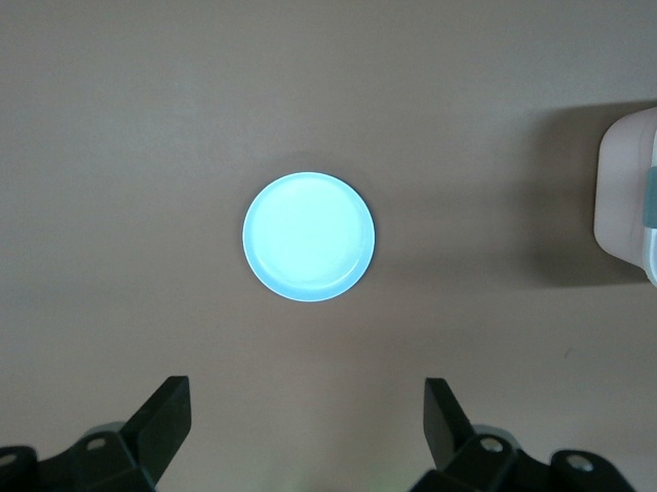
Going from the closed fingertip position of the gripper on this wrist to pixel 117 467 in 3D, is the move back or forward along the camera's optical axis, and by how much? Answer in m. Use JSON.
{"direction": "back", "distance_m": 0.070}

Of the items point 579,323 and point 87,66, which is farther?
point 579,323

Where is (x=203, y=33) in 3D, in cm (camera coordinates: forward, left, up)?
(52.1, 16.9, 28.7)

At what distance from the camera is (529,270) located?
58.6cm

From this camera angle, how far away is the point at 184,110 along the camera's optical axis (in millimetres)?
542

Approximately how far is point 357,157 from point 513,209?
0.236 metres

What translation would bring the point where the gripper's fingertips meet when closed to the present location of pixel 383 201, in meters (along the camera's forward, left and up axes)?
(0.402, -0.084, 0.132)

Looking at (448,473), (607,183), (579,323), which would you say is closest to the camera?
(448,473)

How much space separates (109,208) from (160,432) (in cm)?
53.4

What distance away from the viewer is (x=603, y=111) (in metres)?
0.537

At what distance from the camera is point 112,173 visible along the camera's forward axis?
0.562 m

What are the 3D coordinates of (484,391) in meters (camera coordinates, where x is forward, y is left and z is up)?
(0.630, -0.243, -0.224)

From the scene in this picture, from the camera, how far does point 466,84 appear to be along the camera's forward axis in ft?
1.742

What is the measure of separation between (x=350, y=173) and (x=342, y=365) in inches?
11.62

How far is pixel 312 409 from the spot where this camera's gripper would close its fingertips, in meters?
0.514

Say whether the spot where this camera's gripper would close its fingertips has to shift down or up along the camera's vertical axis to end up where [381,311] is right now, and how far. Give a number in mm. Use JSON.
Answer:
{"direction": "down", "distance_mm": 30}

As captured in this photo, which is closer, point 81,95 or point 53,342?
point 81,95

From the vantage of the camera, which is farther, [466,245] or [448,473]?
[466,245]

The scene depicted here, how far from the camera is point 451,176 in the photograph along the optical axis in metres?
0.558

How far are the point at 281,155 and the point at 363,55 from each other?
0.561ft

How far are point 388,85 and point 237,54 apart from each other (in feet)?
0.673

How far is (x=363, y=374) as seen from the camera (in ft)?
2.054

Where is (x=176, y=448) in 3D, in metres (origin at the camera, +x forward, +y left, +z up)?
(0.138, 0.054, -0.069)

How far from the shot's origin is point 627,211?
477 millimetres

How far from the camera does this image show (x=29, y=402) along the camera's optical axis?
642mm

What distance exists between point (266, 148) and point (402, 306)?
1.003 feet

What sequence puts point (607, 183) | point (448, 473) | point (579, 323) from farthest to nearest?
point (579, 323) → point (607, 183) → point (448, 473)
